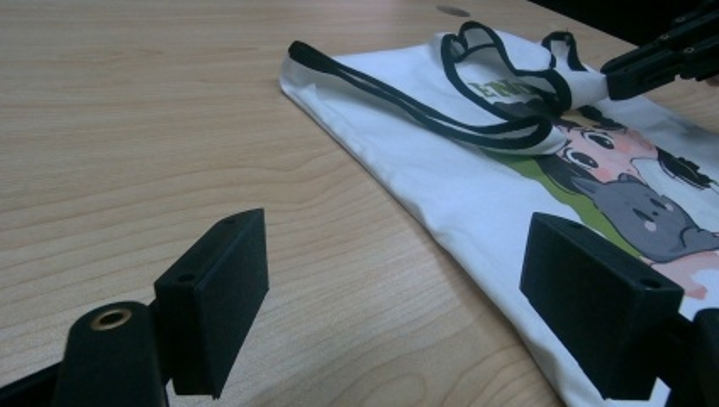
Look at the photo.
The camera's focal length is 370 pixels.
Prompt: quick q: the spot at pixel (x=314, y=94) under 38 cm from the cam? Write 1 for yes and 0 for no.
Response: 1

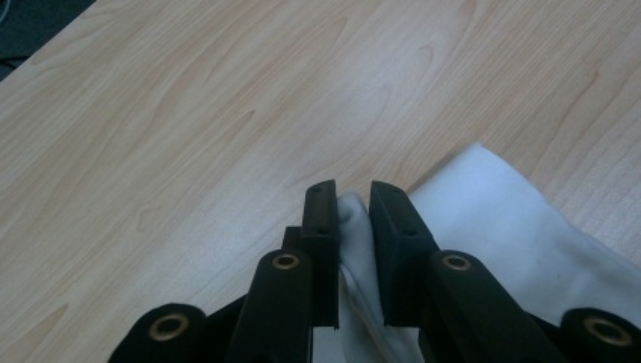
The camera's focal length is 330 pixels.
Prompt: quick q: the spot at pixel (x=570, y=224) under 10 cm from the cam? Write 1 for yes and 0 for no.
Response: 0

